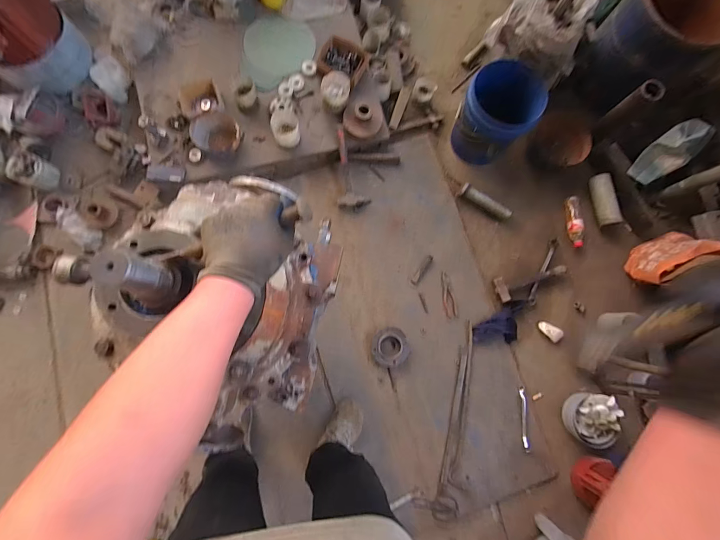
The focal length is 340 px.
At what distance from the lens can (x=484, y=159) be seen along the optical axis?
142.7 centimetres

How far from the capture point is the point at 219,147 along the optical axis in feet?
4.399

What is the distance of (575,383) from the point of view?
1.406 meters

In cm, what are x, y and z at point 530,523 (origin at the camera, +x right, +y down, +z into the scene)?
(64.2, 95.5, 128.7)

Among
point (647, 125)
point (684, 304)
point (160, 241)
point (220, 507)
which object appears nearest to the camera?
point (684, 304)

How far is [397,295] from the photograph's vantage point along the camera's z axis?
55.26 inches

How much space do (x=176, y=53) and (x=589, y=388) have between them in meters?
2.169

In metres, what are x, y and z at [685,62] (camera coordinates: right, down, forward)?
(1.217, -0.775, 1.278)

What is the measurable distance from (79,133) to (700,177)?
2.576 meters

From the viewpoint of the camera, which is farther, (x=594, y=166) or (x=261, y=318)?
(x=594, y=166)

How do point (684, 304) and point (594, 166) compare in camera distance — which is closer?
point (684, 304)

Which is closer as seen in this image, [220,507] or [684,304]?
[684,304]

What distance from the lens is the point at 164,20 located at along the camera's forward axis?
1.435 meters

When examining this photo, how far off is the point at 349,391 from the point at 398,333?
0.975 feet

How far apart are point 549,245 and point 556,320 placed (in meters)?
0.320

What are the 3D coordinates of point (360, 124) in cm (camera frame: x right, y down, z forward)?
(0.1, -58.6, 137.3)

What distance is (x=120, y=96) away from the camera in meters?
1.423

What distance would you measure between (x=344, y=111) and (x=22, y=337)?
1.508m

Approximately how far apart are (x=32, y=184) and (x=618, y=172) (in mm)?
2368

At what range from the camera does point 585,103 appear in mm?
1568

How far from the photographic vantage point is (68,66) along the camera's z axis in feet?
4.515

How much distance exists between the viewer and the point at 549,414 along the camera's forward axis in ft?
4.567

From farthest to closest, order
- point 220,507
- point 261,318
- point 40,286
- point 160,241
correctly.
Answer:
point 40,286 > point 220,507 > point 261,318 > point 160,241
